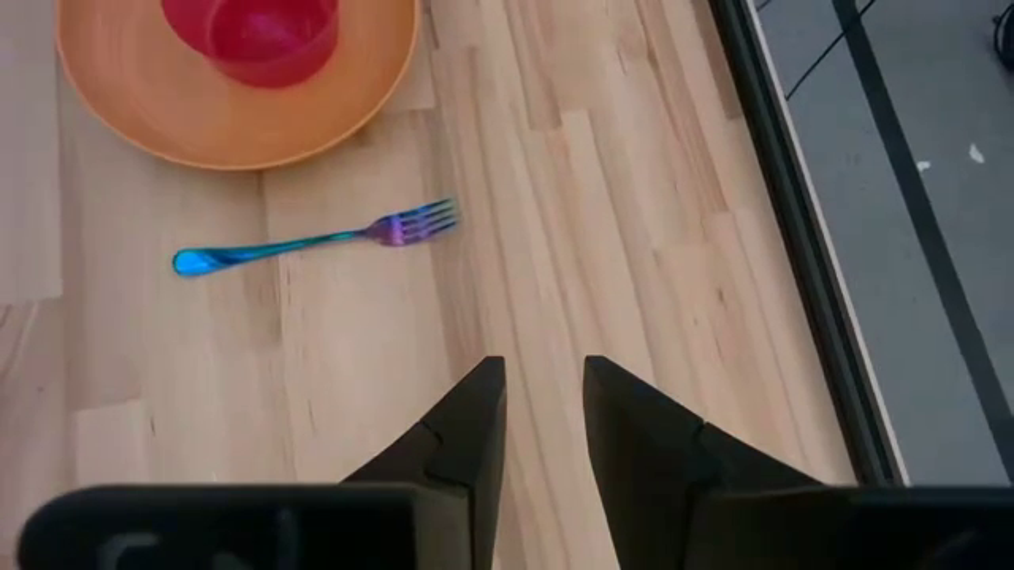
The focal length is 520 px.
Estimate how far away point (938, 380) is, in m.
1.277
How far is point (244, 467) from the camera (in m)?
0.333
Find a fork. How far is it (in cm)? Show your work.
Position in the image: (406, 228)
Opposite edges: (175, 270), (457, 216)
Size in the image = √((457 - 175)² + (270 - 216)²) = 287 px
Real size ≈ 19.9 cm
Distance from the camera = focal length · real size / size in the image = 520 · 19.9 / 287 = 36.1 cm
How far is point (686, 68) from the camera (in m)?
0.430
